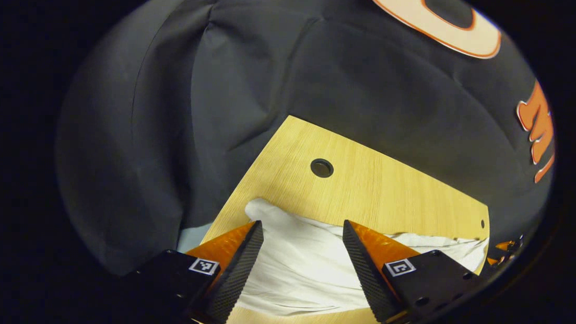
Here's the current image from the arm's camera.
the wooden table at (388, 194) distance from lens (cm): 34
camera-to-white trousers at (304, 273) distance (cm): 21
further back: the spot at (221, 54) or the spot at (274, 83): spot at (274, 83)
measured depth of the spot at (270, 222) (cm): 24
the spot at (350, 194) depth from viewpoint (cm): 33
